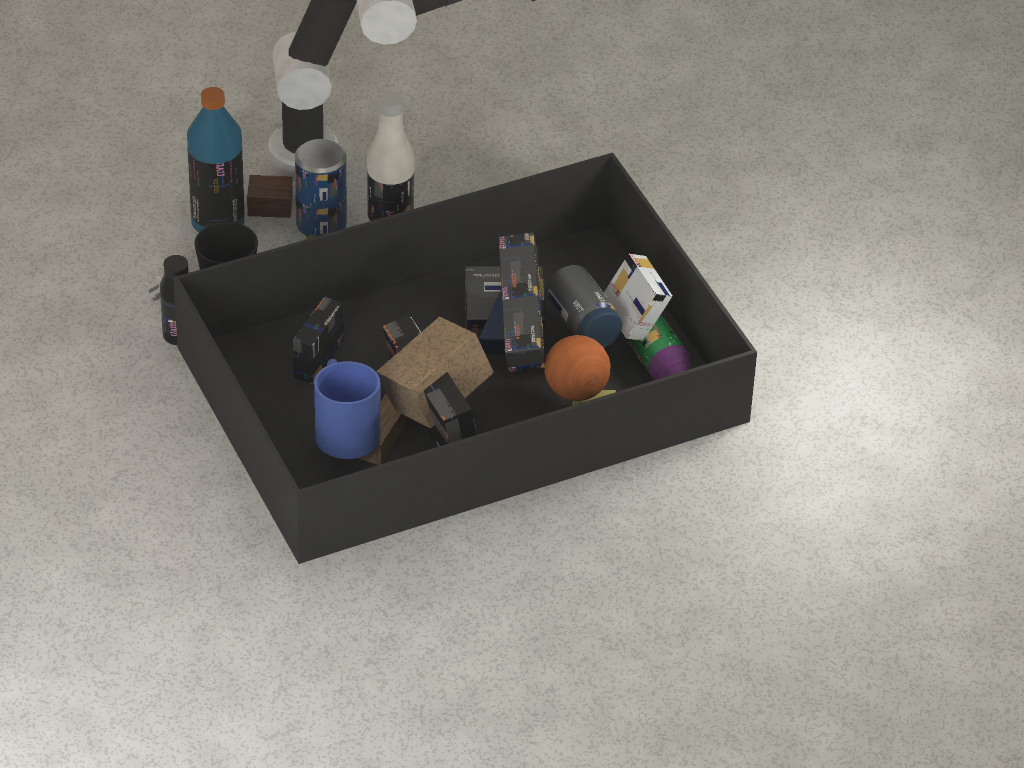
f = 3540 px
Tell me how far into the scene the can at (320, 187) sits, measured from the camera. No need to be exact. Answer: 4.5 metres
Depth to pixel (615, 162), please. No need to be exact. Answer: 4.5 metres
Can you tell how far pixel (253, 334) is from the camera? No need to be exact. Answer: 4.4 metres
